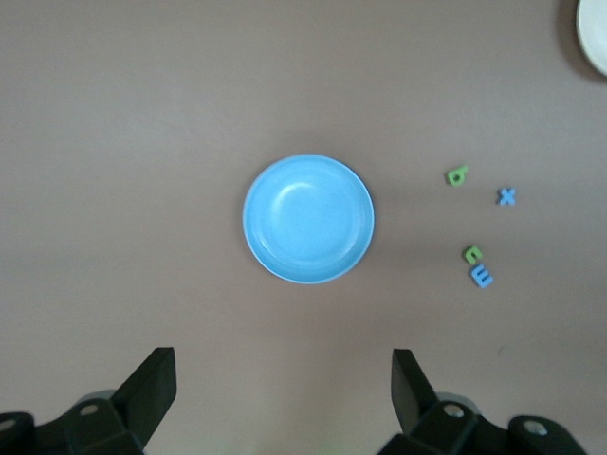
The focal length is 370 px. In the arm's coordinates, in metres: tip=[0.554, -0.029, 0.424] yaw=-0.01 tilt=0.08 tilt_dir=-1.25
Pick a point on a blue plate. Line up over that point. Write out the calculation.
Blue plate: pixel (308, 220)
Spot straight below the gripper: (293, 228)
Gap right in the image ≈ 0.025 m
Gap up in the image ≈ 0.012 m
Image right, in the arm's axes = (cos(yaw), sin(yaw)) = (cos(-0.01), sin(-0.01)) = (1.000, -0.010)
Image up, in the arm's axes = (-sin(yaw), cos(yaw)) = (0.010, 1.000)
Move = gap right × image right + gap up × image up = 0.025 × (1.000, -0.010) + 0.012 × (0.010, 1.000) = (0.025, 0.012) m
Goal = tip + move = (0.554, -0.029) + (0.025, 0.012) = (0.579, -0.017) m
Distance to move = √(0.025² + 0.012²) = 0.028 m
Lined up before the move (within 0.02 m)? 0.028 ≥ 0.02, so no
